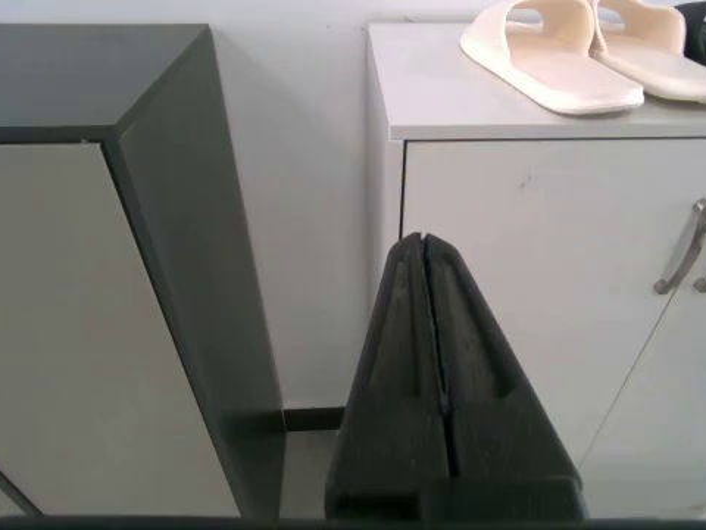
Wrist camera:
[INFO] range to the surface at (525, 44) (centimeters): 40.5
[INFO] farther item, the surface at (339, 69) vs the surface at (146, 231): surface at (339, 69)
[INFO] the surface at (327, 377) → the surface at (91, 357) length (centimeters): 55.3
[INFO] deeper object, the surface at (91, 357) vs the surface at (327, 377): surface at (327, 377)
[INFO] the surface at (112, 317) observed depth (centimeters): 42.7
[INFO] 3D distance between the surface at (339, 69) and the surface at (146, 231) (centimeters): 33.3
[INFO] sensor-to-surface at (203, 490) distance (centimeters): 62.7
